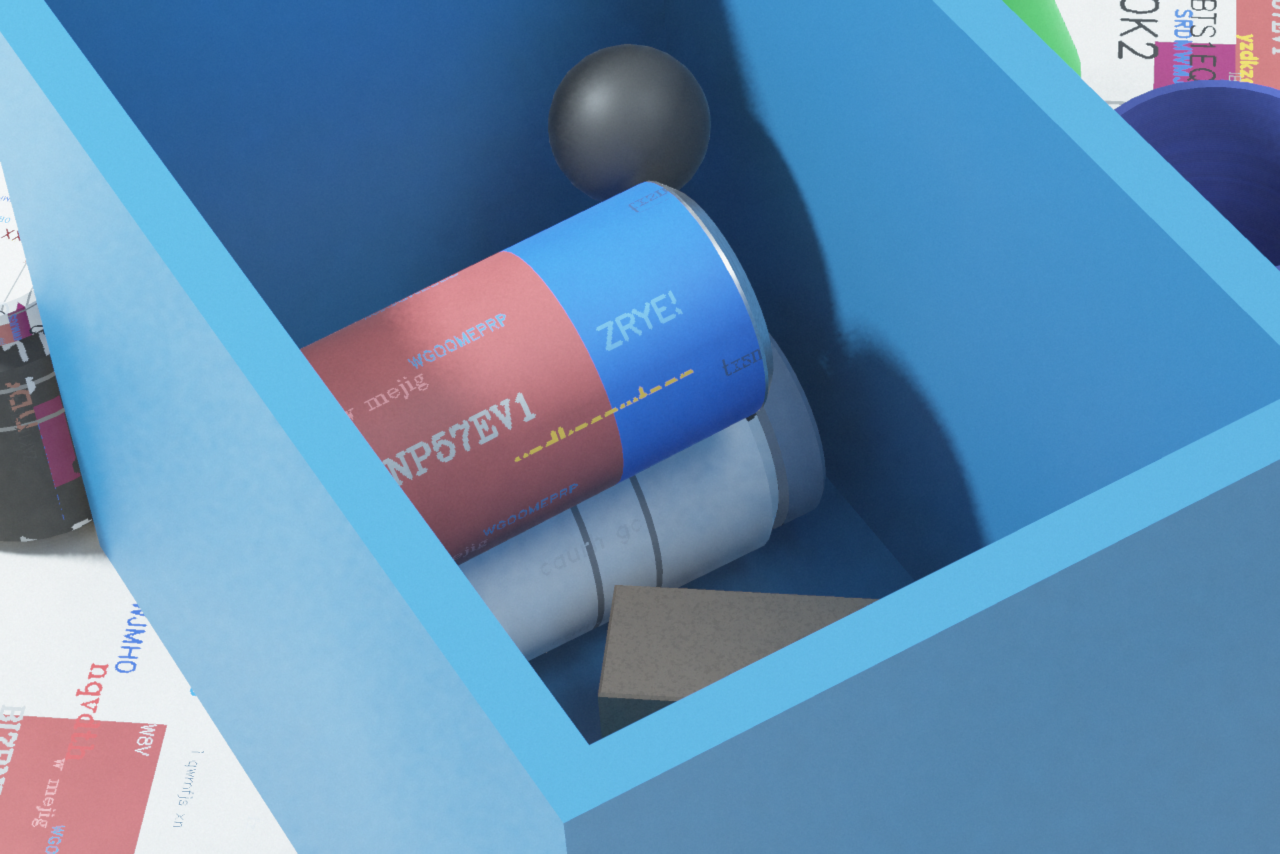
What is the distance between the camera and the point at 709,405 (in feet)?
2.89

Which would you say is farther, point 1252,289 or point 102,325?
point 102,325

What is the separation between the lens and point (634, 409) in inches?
34.17

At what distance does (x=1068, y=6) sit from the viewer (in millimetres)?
1135

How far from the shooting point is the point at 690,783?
0.68m

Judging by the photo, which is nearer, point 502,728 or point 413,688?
point 502,728

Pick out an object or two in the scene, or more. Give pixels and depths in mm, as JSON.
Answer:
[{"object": "ball", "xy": [628, 121], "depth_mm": 902}]

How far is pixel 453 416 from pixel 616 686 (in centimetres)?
9.4

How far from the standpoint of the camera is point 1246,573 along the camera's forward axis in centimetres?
73.5

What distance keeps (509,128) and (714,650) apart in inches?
6.28

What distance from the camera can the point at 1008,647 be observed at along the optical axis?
2.311ft

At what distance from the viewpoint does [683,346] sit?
869 mm

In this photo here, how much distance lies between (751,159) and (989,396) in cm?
11.4

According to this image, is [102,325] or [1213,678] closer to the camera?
[1213,678]

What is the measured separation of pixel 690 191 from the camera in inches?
39.50

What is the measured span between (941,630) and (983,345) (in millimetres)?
191

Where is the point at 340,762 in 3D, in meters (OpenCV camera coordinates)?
(-0.071, 0.079, 0.826)

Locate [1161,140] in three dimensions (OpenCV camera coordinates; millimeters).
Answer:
(148, -81, 994)
